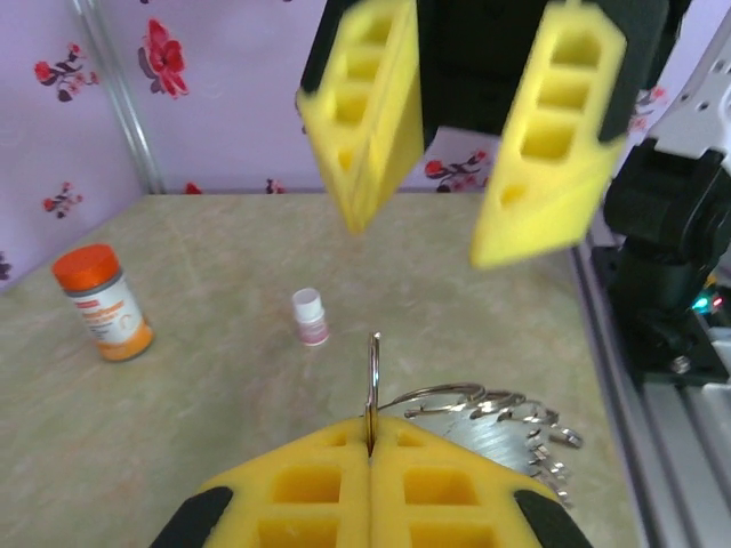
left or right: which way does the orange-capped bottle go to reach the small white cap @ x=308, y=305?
Right.
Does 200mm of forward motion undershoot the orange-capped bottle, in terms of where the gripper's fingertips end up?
Yes.
